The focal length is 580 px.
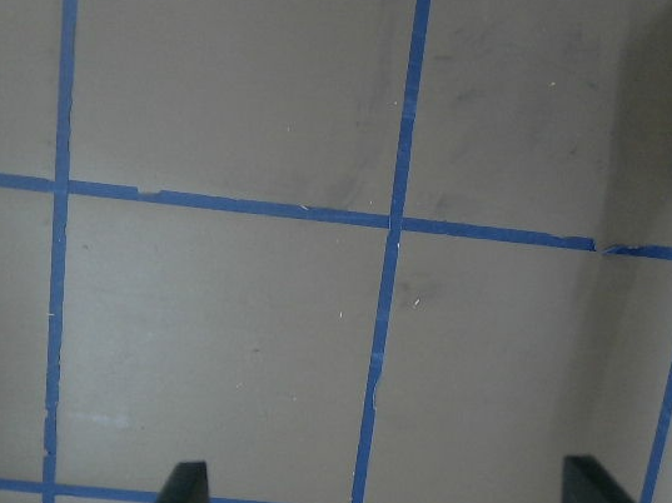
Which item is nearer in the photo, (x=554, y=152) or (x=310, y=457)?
(x=554, y=152)

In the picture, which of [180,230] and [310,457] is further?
[310,457]

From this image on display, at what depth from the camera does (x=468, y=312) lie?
444 mm

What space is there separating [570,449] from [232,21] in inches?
16.37

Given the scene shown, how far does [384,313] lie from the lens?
0.442 m

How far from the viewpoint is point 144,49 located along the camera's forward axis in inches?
16.13

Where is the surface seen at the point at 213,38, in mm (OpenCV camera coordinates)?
(-86, -149, 410)

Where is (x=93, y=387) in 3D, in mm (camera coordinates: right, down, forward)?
(-186, 104, 444)

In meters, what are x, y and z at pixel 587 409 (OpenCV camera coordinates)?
(0.200, 0.126, 0.458)

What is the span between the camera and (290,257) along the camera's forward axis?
43.4 cm

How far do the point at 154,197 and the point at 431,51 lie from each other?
0.737ft

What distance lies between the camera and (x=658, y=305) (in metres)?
0.448

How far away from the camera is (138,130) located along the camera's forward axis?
41.7 cm

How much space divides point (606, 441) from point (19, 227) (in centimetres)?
48.1

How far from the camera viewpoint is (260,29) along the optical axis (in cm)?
41.0

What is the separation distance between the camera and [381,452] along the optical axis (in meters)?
0.458

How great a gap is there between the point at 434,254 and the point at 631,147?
0.540 ft

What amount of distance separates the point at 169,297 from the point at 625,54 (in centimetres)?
37.7

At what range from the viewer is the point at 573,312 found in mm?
446

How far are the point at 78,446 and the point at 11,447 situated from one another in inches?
2.02

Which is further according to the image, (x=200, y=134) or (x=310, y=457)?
(x=310, y=457)
